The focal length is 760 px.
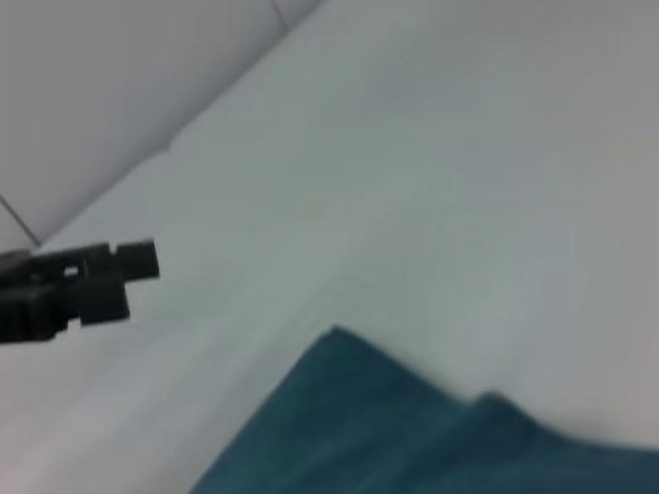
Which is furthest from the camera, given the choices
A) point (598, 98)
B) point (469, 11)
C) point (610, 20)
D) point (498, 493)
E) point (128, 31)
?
point (128, 31)

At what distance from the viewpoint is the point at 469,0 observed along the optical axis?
706 mm

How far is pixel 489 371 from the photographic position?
1.131 ft

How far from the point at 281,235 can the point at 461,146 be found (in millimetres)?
138

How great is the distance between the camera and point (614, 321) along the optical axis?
335 millimetres

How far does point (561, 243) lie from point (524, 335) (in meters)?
0.063

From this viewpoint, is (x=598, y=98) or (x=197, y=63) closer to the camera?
(x=598, y=98)

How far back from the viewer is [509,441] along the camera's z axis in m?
0.309

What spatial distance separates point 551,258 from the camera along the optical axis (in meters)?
0.384

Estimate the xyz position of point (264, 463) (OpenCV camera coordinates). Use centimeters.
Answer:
(-3.1, 10.3, 36.0)

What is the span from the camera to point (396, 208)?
0.490m

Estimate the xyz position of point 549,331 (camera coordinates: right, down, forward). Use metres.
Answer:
(0.099, 0.038, 0.347)

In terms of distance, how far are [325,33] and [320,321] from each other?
48.4 cm

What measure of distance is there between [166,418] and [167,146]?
0.461 metres

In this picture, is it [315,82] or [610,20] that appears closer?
[610,20]

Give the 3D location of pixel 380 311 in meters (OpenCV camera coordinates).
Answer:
(0.028, 0.035, 0.415)

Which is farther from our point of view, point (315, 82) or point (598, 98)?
point (315, 82)

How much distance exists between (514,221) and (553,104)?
0.116m

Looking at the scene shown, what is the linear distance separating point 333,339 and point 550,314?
0.372 feet

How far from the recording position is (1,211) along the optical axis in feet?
2.429

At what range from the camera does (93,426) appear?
0.460 m

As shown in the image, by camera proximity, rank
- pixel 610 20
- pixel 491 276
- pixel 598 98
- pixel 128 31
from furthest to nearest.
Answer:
pixel 128 31
pixel 610 20
pixel 598 98
pixel 491 276

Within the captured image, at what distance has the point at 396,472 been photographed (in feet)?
1.059
